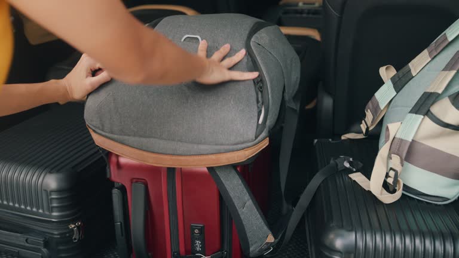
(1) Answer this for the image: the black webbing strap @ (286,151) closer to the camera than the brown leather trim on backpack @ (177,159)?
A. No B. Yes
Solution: A
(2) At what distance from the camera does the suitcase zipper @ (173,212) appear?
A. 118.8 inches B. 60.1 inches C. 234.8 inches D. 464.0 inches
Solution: B
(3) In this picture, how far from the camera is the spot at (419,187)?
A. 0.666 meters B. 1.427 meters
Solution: B
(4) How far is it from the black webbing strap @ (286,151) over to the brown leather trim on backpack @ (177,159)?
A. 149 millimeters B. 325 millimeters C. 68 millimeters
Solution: B
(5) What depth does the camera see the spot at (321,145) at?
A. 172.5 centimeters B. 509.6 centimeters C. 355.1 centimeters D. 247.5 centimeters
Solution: A
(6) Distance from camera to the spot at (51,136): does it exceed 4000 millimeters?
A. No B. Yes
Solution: A
